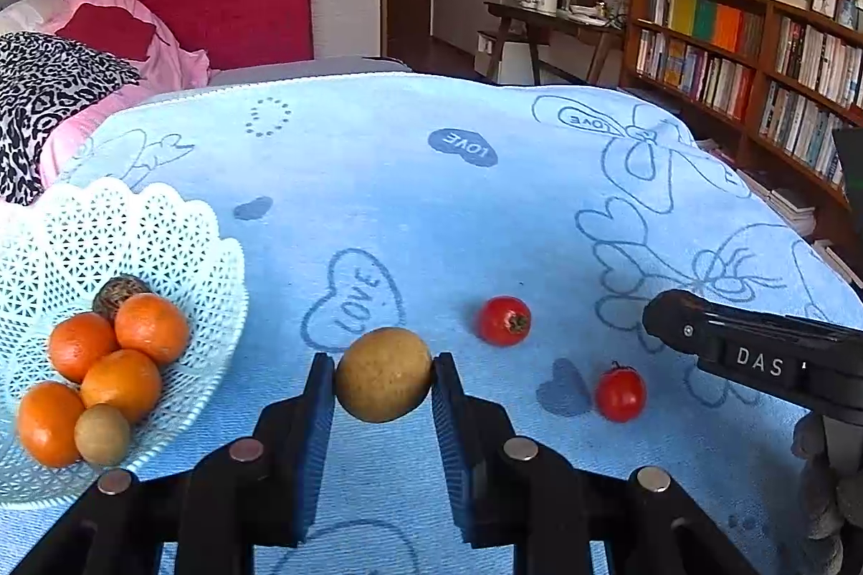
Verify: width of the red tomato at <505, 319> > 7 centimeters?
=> No
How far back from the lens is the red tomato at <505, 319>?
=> 22.2 centimeters
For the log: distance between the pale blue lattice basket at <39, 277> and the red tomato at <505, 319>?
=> 29.3 centimeters
